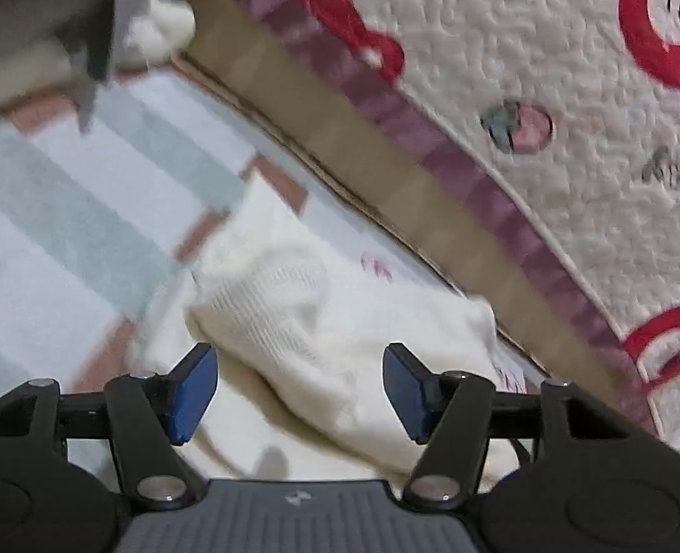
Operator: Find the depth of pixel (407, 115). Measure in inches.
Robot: approximately 18.7 in
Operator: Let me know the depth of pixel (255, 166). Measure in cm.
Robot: approximately 43.2 cm
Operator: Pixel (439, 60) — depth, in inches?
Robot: approximately 17.3 in
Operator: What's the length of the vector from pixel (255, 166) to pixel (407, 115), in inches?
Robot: approximately 6.8 in
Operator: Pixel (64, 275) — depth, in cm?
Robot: approximately 22.5 cm
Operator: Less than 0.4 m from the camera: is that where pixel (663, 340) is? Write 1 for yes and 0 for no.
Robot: 0
